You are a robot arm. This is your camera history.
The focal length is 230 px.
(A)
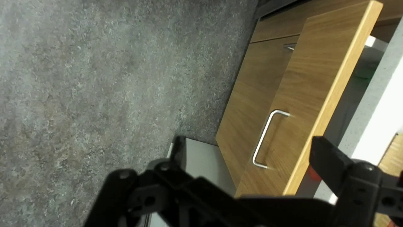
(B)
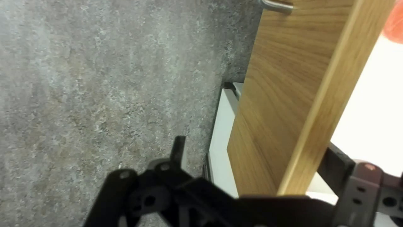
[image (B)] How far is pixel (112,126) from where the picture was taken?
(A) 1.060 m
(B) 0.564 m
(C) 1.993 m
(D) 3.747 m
(A) 1.060 m

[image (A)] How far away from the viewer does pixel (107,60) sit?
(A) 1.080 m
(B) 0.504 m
(A) 1.080 m

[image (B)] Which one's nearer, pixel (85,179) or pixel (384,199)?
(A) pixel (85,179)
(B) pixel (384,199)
(B) pixel (384,199)

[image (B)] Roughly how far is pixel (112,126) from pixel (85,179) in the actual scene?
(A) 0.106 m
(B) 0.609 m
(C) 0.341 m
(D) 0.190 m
(C) 0.341 m

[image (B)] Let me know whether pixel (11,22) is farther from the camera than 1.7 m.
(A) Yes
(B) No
(B) No

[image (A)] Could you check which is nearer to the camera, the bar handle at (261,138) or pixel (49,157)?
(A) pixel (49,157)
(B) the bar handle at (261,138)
(B) the bar handle at (261,138)

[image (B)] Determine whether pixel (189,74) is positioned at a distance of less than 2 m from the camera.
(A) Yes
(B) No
(A) Yes

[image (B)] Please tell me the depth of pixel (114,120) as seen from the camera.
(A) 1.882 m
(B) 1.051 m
(B) 1.051 m

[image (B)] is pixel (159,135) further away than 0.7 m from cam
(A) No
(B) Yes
(B) Yes

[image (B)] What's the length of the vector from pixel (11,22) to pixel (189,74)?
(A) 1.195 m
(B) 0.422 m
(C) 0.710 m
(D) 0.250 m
(C) 0.710 m

